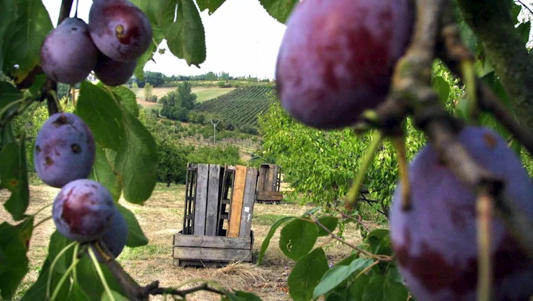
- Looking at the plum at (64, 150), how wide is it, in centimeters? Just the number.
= 4.0
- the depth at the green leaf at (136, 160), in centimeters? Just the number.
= 55.5
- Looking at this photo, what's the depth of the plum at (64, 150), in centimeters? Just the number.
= 52.1
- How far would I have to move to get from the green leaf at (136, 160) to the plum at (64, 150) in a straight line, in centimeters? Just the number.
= 5.4
